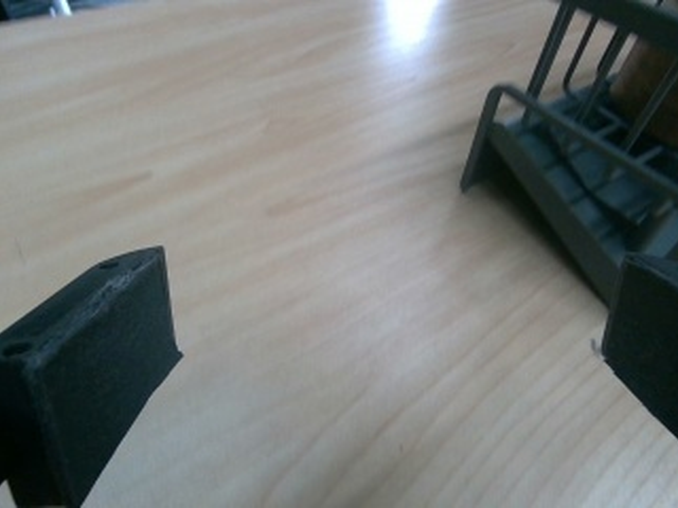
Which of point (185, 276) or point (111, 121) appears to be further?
point (111, 121)

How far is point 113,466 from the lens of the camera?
0.142m

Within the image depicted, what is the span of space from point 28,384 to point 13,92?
28.1 centimetres

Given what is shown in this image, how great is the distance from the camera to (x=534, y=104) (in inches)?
6.90

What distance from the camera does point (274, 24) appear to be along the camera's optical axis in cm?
34.0

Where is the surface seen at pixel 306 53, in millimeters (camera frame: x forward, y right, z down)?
(313, -22, -136)

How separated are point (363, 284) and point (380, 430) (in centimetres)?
6.0

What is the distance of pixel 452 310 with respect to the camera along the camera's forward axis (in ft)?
0.606

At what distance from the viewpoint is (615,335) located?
0.087m

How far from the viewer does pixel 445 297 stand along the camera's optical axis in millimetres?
189

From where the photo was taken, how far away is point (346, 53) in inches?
12.43

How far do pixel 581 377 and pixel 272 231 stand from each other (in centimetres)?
13.8

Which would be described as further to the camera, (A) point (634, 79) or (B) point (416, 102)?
(B) point (416, 102)

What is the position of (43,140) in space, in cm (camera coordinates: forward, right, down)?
(24.0, -15.4, -5.9)

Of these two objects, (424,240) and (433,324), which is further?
(424,240)

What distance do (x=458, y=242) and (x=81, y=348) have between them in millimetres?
171

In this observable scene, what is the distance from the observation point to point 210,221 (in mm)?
209
